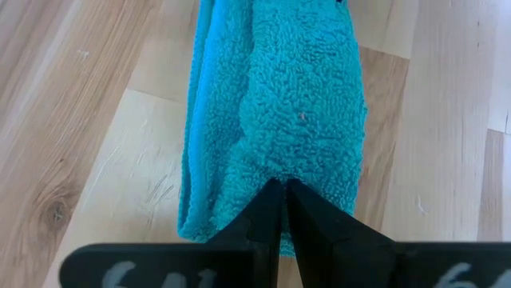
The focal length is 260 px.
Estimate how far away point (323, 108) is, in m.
0.109
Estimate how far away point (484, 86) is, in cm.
12.6
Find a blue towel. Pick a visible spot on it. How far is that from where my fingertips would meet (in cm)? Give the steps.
Where the fingertips would meet: pixel (281, 191), depth ≈ 11.0 cm
Blue towel: pixel (275, 116), depth ≈ 10.8 cm
Forward = object depth − fingertip depth = 10.8 − 11.0 = -0.2 cm
Right of the fingertips ≈ -0.3 cm
Down from the fingertips ≈ -3.2 cm
Straight-line distance = √(forward² + right² + down²) = √((-0.2)² + (-0.3)² + (-3.2)²) = 3.2 cm
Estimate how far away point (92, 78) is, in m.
0.119
